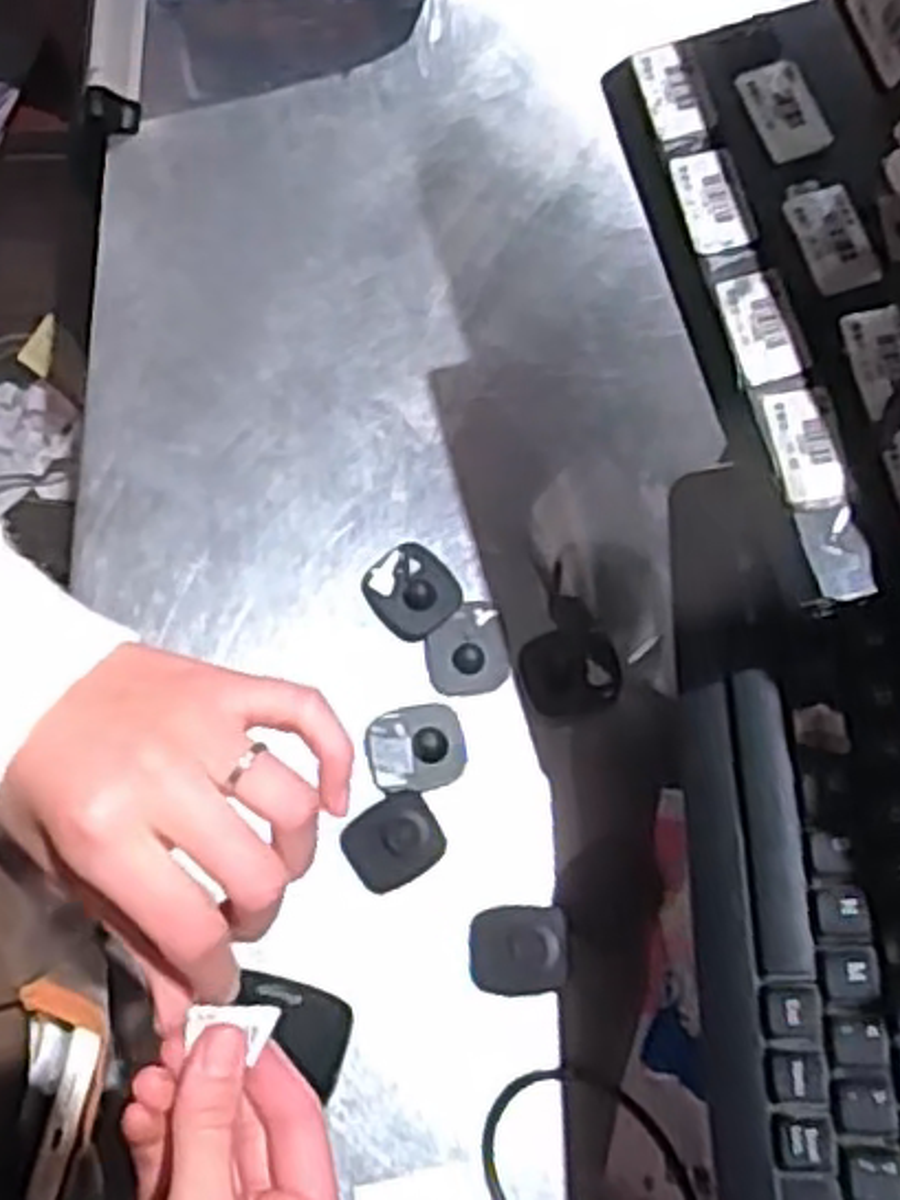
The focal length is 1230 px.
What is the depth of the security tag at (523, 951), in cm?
55.1
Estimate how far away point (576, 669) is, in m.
0.59
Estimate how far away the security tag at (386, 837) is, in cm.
56.8
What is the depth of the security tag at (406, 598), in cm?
61.1
